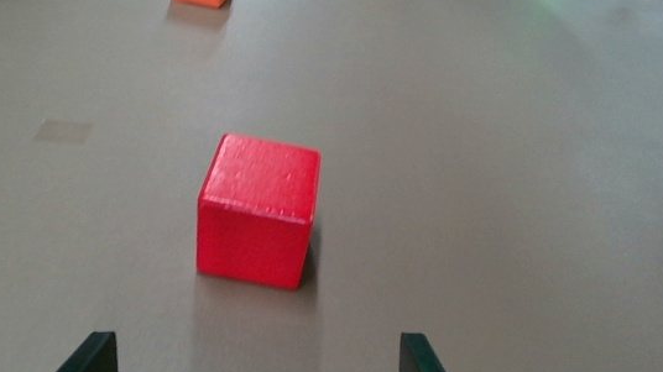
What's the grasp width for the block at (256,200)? 48 millimetres
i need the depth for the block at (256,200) 200 millimetres
